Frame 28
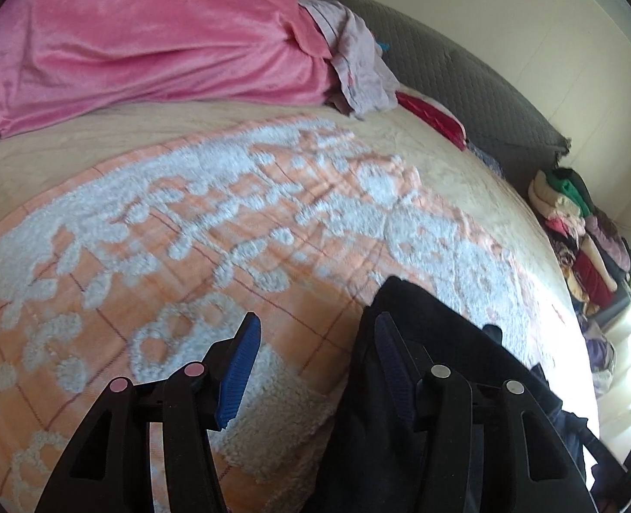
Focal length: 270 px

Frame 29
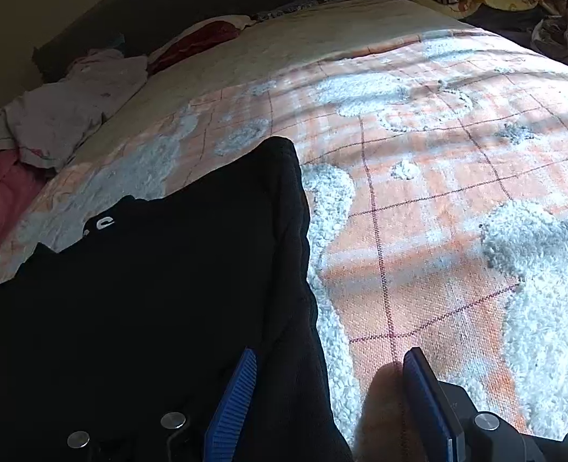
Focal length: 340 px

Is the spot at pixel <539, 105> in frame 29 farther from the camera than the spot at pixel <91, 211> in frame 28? yes
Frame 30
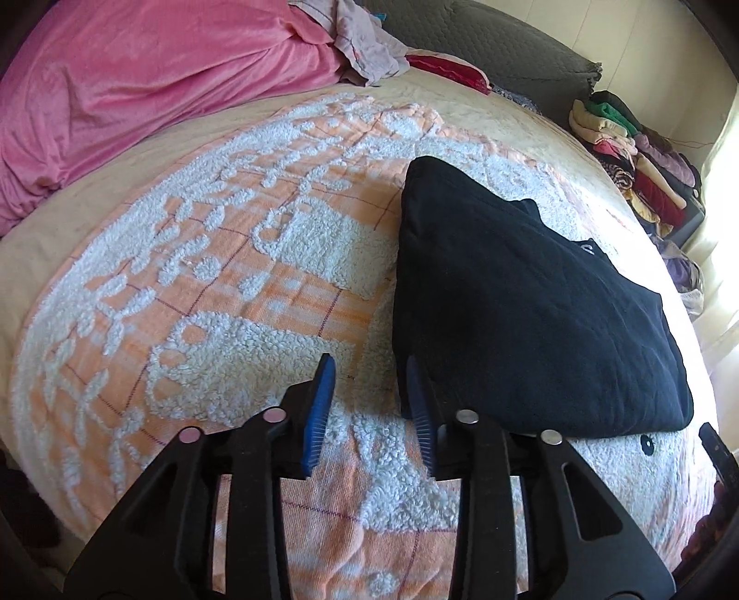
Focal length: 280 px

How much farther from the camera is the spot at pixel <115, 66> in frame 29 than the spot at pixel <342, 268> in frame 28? 106.6 cm
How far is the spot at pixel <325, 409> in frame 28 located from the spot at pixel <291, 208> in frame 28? roughly 16.8 cm
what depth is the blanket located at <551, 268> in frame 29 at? roughly 11.2 cm
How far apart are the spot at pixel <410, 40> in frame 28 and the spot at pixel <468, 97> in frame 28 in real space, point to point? roughly 55.3 cm
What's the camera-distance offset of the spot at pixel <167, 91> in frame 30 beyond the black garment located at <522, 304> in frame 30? roughly 7.5 cm
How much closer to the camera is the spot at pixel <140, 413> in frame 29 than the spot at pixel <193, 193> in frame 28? 6.9 cm
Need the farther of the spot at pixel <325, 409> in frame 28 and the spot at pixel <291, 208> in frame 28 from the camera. the spot at pixel <291, 208> in frame 28
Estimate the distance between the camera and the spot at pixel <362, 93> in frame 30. roughly 51.0 cm
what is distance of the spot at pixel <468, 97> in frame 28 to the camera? roughly 130.7 cm
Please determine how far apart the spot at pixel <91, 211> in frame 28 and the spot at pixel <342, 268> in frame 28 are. roughly 19.8 cm
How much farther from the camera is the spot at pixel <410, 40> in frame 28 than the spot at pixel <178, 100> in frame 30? 100.8 cm
